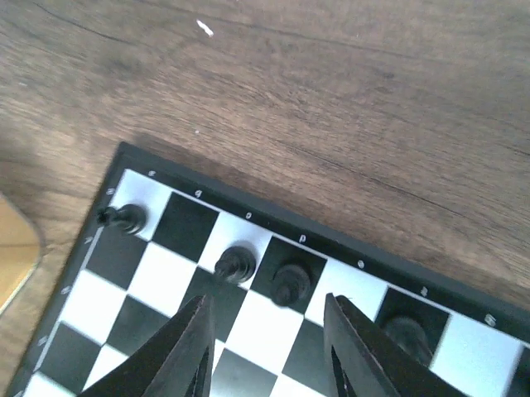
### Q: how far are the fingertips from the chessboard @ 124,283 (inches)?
4.7

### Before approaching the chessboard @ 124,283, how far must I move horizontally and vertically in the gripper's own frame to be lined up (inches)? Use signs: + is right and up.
[-3.2, -2.0]

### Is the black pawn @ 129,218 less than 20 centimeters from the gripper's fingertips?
yes

